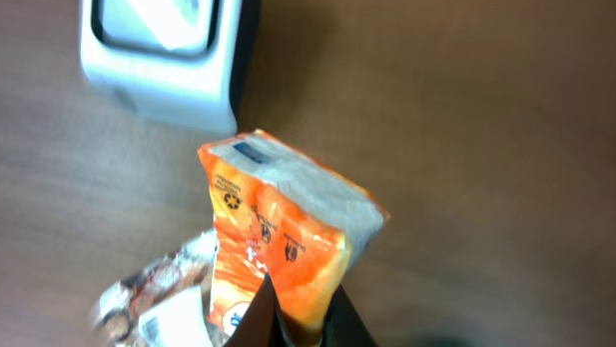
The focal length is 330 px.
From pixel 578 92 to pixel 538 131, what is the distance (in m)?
0.046

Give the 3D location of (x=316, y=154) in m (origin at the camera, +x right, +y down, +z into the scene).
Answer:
(0.006, -0.014, 0.235)

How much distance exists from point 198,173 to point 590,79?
305 millimetres

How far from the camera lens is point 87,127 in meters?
0.234

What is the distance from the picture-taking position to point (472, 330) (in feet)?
0.716

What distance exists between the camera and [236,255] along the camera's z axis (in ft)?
0.360

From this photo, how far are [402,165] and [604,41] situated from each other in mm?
191

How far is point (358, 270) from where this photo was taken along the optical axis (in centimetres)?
22.2

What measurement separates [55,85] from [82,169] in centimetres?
7.0

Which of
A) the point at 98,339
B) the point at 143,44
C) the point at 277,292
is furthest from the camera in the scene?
the point at 98,339

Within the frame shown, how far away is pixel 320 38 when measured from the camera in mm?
249

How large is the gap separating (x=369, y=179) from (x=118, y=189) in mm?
179

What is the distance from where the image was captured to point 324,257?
0.222 feet

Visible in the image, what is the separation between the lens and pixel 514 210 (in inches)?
9.15

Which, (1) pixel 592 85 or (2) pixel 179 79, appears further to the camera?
(1) pixel 592 85

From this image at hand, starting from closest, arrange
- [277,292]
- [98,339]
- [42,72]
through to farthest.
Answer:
[277,292]
[98,339]
[42,72]

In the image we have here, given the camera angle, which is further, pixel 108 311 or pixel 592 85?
pixel 592 85

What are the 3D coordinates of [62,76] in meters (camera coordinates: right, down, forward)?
(-0.186, -0.073, 0.240)

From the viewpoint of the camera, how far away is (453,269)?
0.224 meters

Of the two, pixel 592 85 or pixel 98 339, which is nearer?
pixel 98 339

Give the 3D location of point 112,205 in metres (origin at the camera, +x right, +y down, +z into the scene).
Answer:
(-0.138, 0.023, 0.225)

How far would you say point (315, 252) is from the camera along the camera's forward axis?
0.069m

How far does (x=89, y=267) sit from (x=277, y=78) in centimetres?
18.7
